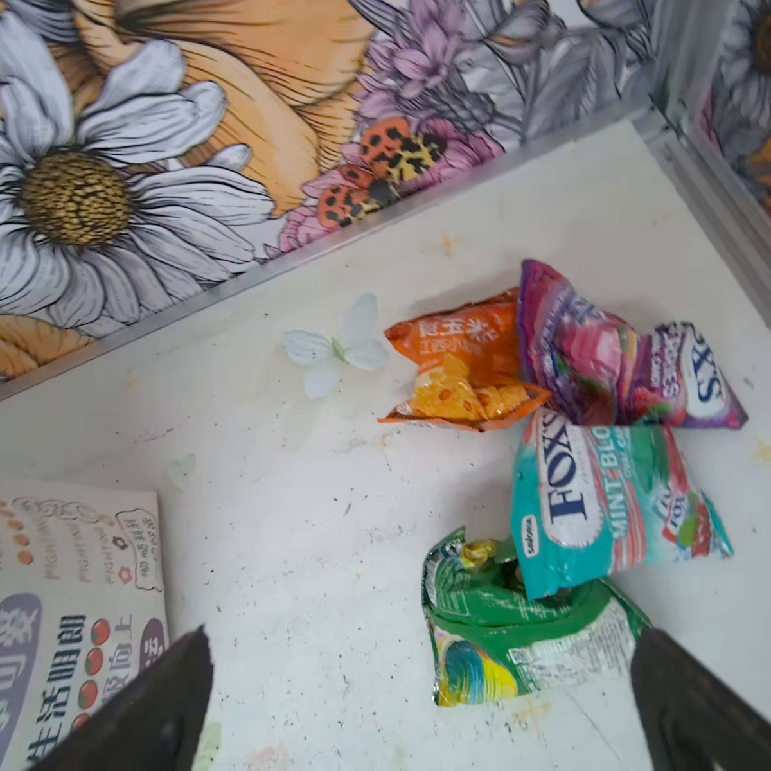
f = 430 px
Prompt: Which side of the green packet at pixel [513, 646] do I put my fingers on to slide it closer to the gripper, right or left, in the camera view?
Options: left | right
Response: right

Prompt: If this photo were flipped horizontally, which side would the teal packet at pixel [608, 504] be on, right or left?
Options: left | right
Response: left

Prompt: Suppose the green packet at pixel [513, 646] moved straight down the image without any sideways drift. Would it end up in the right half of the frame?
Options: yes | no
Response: yes

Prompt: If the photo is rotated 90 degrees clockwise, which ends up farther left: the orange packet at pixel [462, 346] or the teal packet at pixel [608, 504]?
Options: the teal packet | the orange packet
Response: the teal packet

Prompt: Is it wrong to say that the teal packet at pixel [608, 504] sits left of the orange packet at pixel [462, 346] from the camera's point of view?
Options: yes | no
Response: yes

